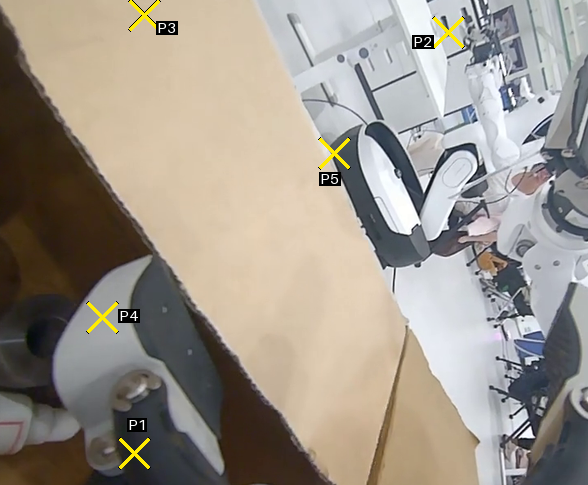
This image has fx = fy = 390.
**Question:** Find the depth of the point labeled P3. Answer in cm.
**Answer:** 13.0 cm.

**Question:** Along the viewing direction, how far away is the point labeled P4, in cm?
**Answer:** 9.0 cm.

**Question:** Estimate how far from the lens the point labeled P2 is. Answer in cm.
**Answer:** 241.7 cm.

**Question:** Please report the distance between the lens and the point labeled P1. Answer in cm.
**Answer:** 7.0 cm.

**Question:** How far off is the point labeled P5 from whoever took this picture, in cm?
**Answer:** 184.5 cm.

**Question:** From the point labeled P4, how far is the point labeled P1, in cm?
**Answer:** 3.1 cm.

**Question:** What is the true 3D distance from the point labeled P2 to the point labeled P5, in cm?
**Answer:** 135.3 cm.

